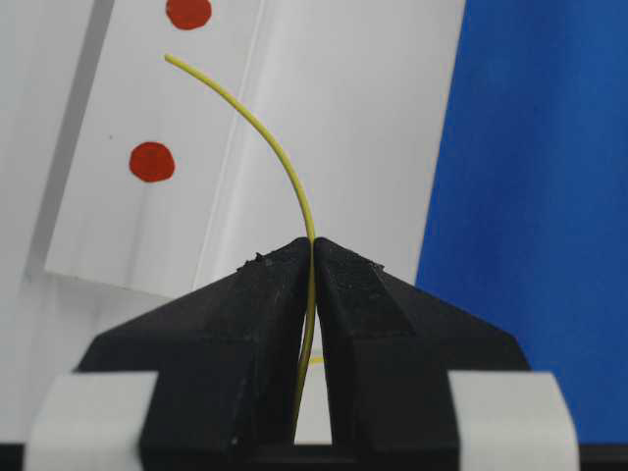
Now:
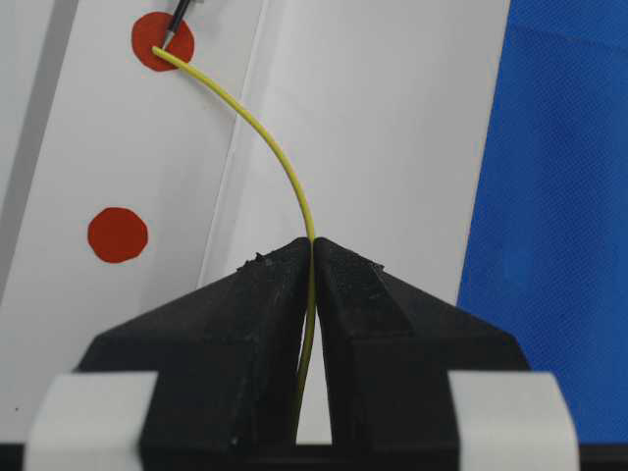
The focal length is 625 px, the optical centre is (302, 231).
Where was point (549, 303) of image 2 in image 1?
[519, 99]
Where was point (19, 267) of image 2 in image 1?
[113, 32]
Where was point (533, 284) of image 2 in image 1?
[507, 83]
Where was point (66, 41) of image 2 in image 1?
out of view
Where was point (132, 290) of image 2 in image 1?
[199, 52]
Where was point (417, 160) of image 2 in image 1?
out of view
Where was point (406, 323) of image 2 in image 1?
on the gripper
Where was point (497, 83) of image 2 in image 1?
out of view
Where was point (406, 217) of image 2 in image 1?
[406, 24]
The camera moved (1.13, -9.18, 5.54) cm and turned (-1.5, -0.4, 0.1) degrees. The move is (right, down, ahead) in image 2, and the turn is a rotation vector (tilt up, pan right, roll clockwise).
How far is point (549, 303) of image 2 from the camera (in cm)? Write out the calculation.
Same point in image 1: (519, 99)
Lens distortion: small
Without the rotation = (519, 99) rotated by (1.5, 0.4, -0.1) degrees = (525, 81)
Parallax in y = 81 - 303 = -222 px
Pixels from centre = 81 - 231 = -150 px
Depth = (focal length · move down - pixels from centre · move ahead) / parallax = (625 · (-9.18) - (-150) · 5.54) / (-222) = (-5737.5 - (-831)) / (-222) = -4906.5 / (-222) = 22.1 cm
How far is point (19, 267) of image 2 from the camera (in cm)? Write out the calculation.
Same point in image 1: (113, 32)
Lens distortion: small
Without the rotation = (113, 32) rotated by (1.5, 0.4, -0.1) degrees = (116, 15)
Parallax in y = 15 - 267 = -252 px
Pixels from centre = 15 - 231 = -216 px
Depth = (focal length · move down - pixels from centre · move ahead) / parallax = (625 · (-9.18) - (-216) · 5.54) / (-252) = (-5737.5 - (-1196.64)) / (-252) = -4540.86 / (-252) = 18.0 cm
